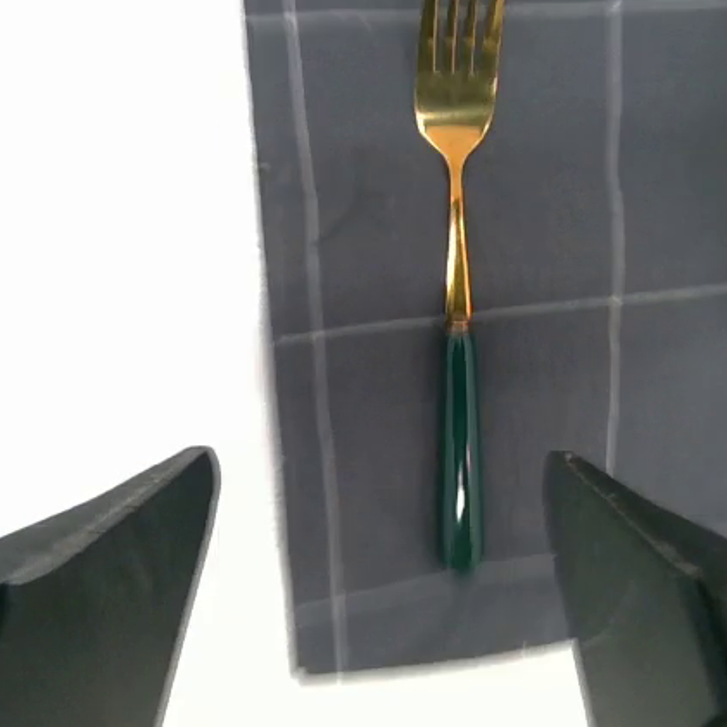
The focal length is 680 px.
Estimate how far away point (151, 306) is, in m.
0.196
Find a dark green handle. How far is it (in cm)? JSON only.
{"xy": [460, 470], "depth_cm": 21.9}
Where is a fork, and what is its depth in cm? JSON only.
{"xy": [456, 64], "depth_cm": 19.2}
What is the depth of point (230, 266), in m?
0.197
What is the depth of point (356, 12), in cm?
18.5
